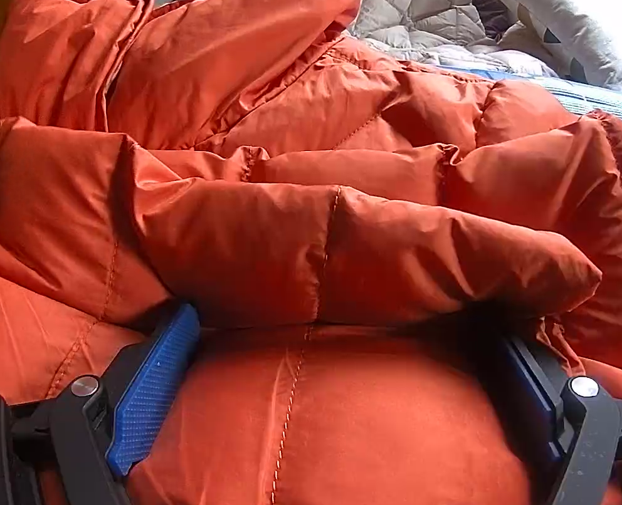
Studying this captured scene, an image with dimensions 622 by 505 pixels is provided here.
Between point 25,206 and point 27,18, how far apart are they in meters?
0.15

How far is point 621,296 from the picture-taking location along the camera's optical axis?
0.302ft

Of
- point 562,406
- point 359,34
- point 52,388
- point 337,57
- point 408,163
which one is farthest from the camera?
point 359,34

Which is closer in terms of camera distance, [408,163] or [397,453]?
[397,453]

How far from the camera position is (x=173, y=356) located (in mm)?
97

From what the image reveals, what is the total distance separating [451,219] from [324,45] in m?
0.14

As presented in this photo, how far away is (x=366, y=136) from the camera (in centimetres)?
15.7

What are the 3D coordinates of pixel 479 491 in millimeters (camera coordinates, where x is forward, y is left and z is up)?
(62, -33, -49)

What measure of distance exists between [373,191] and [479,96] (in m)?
0.09

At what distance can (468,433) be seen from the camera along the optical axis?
0.250 feet

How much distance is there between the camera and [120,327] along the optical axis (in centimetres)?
11.2

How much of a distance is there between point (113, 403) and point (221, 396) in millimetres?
29

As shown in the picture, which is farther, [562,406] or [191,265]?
[191,265]

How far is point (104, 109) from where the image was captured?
15.5 centimetres

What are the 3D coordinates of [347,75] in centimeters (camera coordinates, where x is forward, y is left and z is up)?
(17.1, -1.7, 8.4)

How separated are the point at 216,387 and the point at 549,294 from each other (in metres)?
0.09

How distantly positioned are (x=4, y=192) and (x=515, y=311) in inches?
6.73

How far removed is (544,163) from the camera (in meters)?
0.11

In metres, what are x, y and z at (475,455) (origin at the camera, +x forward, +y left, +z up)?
(0.071, -0.034, -0.045)

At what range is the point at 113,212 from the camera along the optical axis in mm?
112

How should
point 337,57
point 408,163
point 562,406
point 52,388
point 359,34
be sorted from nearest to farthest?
point 562,406 → point 52,388 → point 408,163 → point 337,57 → point 359,34

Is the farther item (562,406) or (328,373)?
(328,373)

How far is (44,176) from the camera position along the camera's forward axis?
109mm
